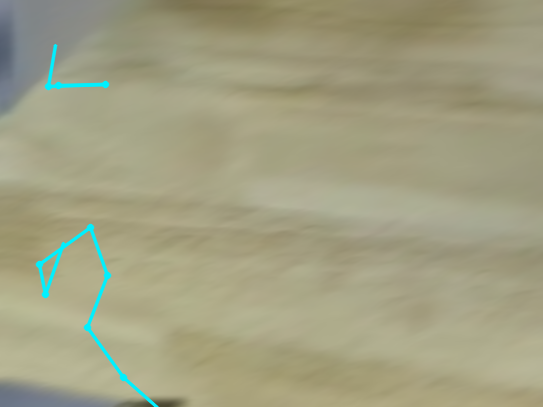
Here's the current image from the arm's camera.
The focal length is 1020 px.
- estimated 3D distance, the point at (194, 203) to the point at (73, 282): 0.085 m.
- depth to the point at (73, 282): 0.474 m.
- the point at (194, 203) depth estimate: 0.427 m.
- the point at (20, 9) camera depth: 0.254 m.
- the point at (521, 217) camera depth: 0.379 m.
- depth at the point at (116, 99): 0.414 m.
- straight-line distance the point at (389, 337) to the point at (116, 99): 0.149 m.
